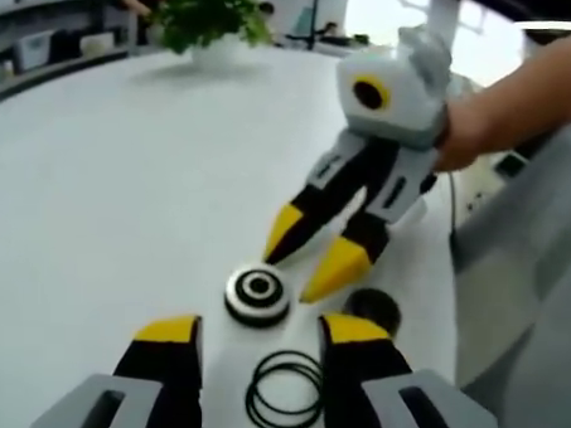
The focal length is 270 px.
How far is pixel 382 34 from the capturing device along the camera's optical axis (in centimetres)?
376.3

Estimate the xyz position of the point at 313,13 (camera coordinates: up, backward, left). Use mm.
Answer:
(1476, -1577, -255)

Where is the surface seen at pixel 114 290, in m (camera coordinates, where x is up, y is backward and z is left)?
(-0.058, -0.159, 0.121)

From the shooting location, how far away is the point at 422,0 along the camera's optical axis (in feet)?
10.386

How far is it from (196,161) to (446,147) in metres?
0.266

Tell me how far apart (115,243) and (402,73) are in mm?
247

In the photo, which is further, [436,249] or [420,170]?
[436,249]

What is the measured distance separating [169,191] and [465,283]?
0.337 metres

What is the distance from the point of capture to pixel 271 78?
27.51 inches

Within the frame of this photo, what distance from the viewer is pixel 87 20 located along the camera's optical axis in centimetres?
139.9

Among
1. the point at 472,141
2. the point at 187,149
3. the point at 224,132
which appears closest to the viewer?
the point at 472,141

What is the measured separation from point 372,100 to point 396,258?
0.143 metres

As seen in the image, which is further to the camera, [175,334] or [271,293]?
[271,293]

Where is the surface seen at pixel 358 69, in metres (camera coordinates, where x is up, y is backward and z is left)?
(0.090, -0.149, -0.049)

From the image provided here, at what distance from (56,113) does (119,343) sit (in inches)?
20.98

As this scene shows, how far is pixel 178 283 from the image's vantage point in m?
0.177

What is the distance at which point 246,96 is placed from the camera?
1.730 feet

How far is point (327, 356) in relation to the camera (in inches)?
3.43

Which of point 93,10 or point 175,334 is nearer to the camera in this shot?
point 175,334

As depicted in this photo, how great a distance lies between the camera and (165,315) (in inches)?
6.14

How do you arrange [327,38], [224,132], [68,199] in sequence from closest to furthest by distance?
[68,199] < [224,132] < [327,38]

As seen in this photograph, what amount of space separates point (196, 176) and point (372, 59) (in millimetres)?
213

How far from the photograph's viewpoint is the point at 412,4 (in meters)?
3.277
